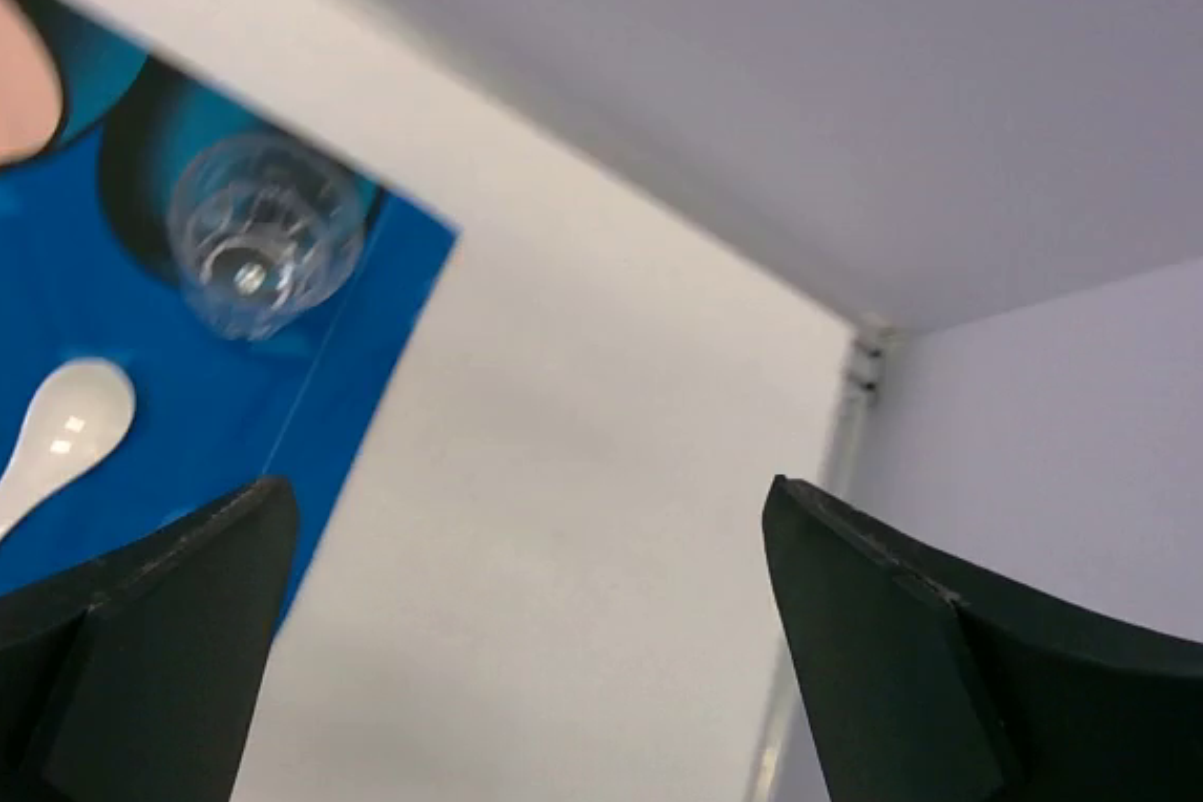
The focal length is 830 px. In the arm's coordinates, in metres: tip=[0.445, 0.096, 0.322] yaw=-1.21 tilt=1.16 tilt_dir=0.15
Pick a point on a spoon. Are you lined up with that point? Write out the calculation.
Spoon: at (28, 477)
Where the gripper would land if lowered vertically: (266, 560)
Offset right in the picture: about -0.113 m
Offset up in the picture: about 0.036 m
Picture right, in the arm's axes = (cos(yaw), sin(yaw)) = (cos(-1.21), sin(-1.21)) = (0.353, -0.936)
Picture up, in the arm's axes = (-sin(yaw), cos(yaw)) = (0.936, 0.353)
Move = offset right * picture right + offset up * picture up = -0.113 * (0.353, -0.936) + 0.036 * (0.936, 0.353) = (-0.006, 0.118) m
Target = tip + move = (0.445, 0.096) + (-0.006, 0.118) = (0.439, 0.214) m
Length of the move = sqrt((-0.006)^2 + 0.118^2) = 0.118 m
Lined up (within 0.02 m)? 0.118 >= 0.02, so no
